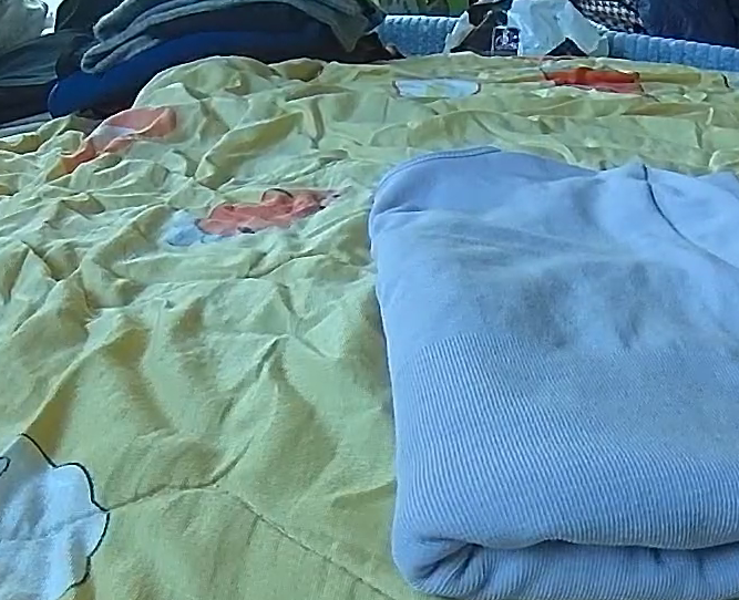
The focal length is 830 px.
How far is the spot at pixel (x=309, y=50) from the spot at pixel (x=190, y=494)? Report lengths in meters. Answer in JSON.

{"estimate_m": 0.610}

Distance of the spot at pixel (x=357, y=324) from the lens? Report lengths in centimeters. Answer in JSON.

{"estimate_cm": 26.3}

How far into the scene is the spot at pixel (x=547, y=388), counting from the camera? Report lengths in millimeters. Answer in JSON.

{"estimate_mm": 174}

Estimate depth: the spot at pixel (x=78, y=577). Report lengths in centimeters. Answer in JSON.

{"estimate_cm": 17.0}

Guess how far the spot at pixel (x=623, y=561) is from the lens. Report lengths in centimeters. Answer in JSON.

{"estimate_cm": 15.1}

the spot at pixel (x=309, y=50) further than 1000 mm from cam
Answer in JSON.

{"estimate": false}

